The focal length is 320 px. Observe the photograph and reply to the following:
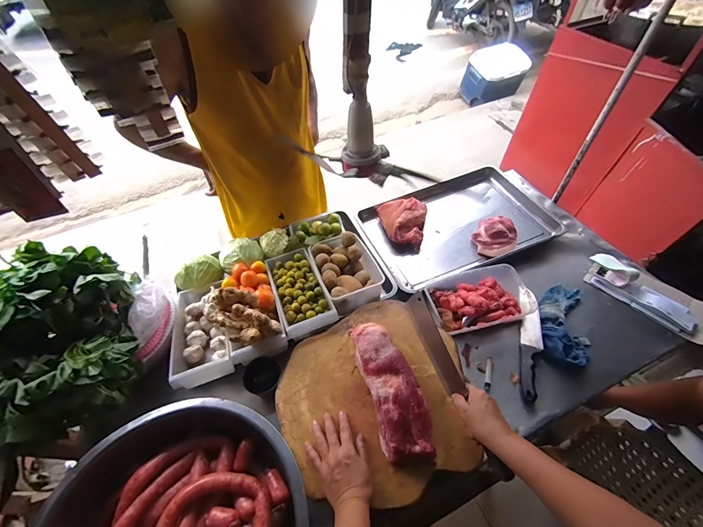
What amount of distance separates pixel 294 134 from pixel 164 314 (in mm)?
586

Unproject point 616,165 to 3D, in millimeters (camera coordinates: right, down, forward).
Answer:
(1201, -445, 1441)

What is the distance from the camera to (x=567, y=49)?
1521 millimetres

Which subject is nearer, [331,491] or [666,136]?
[331,491]

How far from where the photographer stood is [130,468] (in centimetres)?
66.4

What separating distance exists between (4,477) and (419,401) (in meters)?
0.758

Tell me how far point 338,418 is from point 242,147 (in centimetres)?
71.9

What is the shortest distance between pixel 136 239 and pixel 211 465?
2.117 meters

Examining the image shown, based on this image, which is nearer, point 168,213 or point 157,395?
point 157,395

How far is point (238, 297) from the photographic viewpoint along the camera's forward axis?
29.17 inches

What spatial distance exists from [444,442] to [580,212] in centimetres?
154.0

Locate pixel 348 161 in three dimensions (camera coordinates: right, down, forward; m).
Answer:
(-0.006, -0.204, 0.639)

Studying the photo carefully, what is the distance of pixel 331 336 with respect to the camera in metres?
0.756

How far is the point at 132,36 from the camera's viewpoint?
39.9 centimetres

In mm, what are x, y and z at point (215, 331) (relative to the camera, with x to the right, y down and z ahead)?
(-347, 174, 813)

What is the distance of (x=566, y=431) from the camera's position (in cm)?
130.3

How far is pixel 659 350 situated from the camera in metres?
0.806

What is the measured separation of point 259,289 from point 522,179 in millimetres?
1052

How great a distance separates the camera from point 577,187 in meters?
1.562

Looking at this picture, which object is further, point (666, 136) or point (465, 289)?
point (666, 136)

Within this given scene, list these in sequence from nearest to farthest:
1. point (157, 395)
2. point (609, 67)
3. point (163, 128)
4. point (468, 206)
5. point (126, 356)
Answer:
point (163, 128)
point (126, 356)
point (157, 395)
point (468, 206)
point (609, 67)

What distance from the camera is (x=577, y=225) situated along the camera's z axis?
106.0 centimetres

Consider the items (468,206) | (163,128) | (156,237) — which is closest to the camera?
(163,128)
